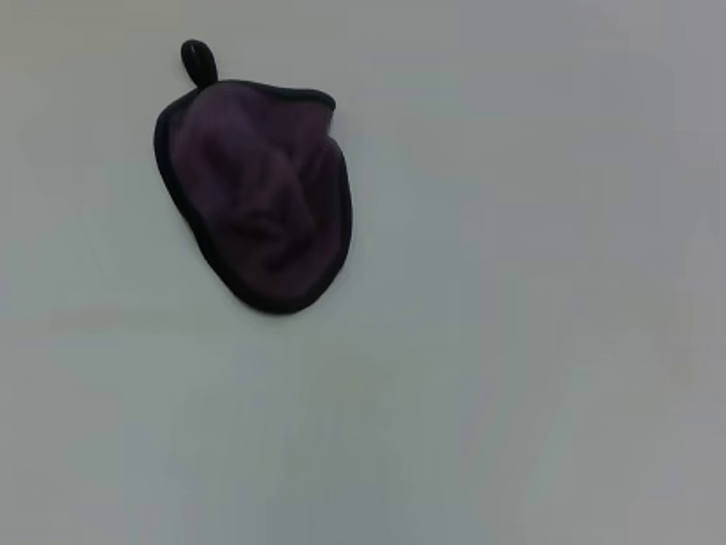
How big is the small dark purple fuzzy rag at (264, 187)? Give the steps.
Real size ≈ 12.1 cm
Edges: (155, 151), (350, 217)
Apparent size = sqrt((350 - 155)^2 + (217 - 151)^2) = 206 px
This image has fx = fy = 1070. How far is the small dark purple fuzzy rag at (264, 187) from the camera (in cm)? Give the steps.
Depth = focal length * real size / apparent size = 1070 * 12.1 / 206 = 62.8 cm
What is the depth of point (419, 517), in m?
0.520
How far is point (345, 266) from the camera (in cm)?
59.9
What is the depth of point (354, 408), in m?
0.550
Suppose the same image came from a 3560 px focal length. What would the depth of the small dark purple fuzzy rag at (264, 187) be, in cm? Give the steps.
Depth = focal length * real size / apparent size = 3560 * 12.1 / 206 = 209.1 cm
